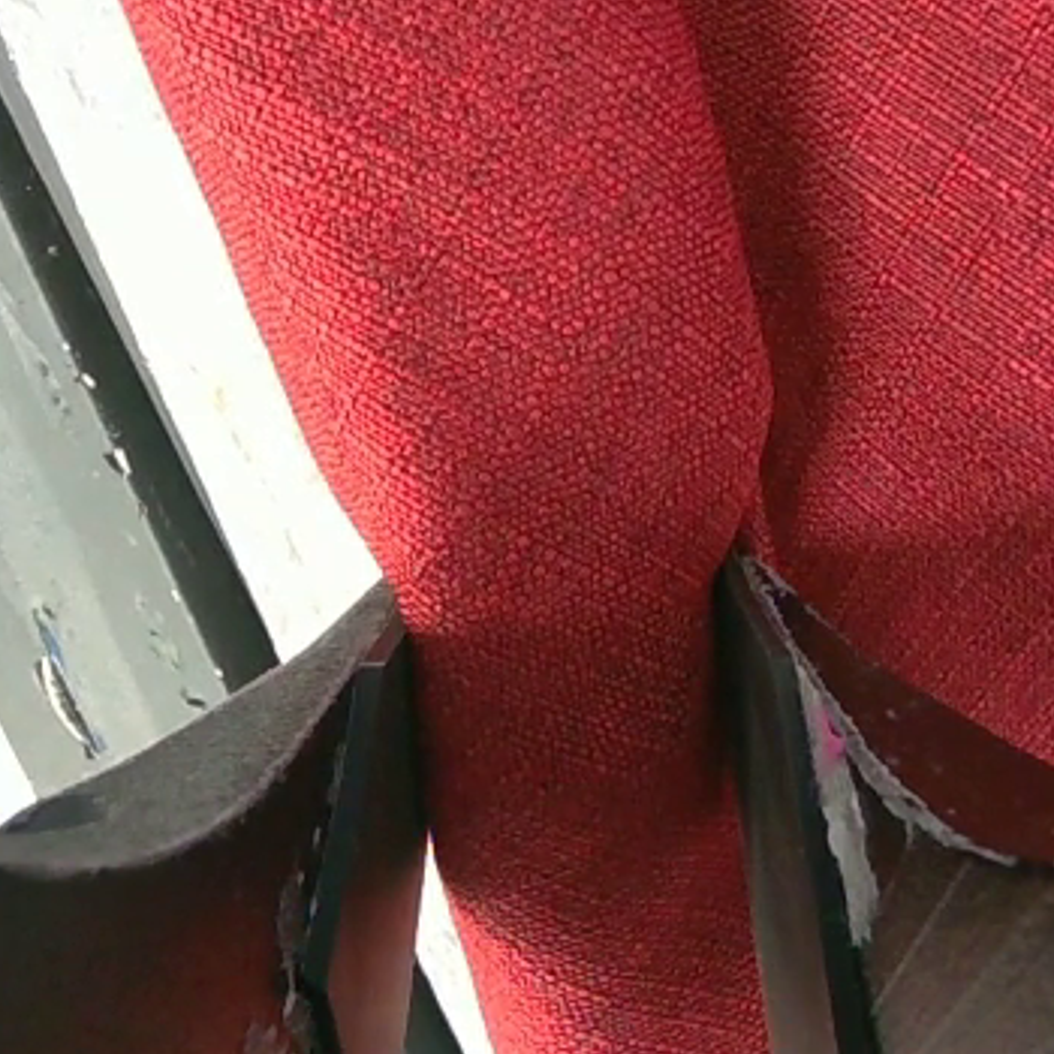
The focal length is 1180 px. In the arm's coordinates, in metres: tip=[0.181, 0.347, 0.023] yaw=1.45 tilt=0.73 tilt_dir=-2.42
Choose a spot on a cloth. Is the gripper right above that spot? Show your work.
Cloth: pixel (962, 152)
Where the gripper would land: (640, 546)
Gap right in the picture: about 0.038 m
Gap up in the picture: about 0.056 m
Picture right, in the arm's axes = (cos(yaw), sin(yaw)) = (cos(1.45), sin(1.45)) = (0.121, 0.993)
Picture up, in the arm's axes = (-sin(yaw), cos(yaw)) = (-0.993, 0.121)
Move = gap right * picture right + gap up * picture up = 0.038 * (0.121, 0.993) + 0.056 * (-0.993, 0.121) = (-0.051, 0.045) m
Target = tip + move = (0.181, 0.347) + (-0.051, 0.045) = (0.130, 0.392) m
Length of the move = sqrt((-0.051)^2 + 0.045^2) = 0.068 m
Lined up (within 0.02 m)? 0.068 >= 0.02, so no
